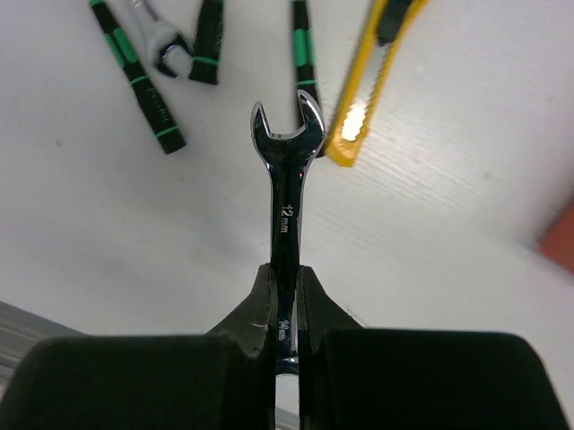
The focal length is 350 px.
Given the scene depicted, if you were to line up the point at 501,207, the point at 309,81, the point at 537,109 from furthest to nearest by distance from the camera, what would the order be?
the point at 501,207 → the point at 537,109 → the point at 309,81

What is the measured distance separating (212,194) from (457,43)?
194mm

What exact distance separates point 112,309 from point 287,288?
0.716ft

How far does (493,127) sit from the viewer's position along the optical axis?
247mm

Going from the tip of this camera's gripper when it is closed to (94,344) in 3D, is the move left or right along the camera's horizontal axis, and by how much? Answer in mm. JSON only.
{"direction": "left", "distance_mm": 17}

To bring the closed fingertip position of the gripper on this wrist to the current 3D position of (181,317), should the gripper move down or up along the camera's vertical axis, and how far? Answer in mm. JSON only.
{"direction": "down", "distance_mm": 60}

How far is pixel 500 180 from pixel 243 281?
0.210 meters

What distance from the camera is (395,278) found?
0.285m

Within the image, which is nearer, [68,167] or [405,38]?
[405,38]

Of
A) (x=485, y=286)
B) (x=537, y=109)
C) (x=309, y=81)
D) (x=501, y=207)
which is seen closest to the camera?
(x=309, y=81)

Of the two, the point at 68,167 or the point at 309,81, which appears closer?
the point at 309,81

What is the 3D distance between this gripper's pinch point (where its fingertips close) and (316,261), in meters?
0.131

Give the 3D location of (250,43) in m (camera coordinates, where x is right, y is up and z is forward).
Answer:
(-0.026, 0.111, 0.223)

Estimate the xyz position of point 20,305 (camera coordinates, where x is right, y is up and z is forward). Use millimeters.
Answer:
(-219, -71, 282)

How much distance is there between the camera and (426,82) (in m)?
0.235

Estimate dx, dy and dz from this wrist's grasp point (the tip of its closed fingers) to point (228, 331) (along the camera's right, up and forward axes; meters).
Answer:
(-0.012, -0.003, -0.069)

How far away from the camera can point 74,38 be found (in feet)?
0.717

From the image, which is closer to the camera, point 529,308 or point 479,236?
point 479,236

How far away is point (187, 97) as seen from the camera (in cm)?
23.3

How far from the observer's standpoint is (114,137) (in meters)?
0.240

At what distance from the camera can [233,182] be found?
0.253 meters

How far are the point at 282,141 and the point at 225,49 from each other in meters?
0.141

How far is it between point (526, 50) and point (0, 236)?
0.395m

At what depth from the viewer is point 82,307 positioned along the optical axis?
0.284m

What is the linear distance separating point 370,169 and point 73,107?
0.207 metres

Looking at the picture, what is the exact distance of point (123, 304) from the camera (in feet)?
0.934

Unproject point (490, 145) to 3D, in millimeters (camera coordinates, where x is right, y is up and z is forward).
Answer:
(143, 52, 251)
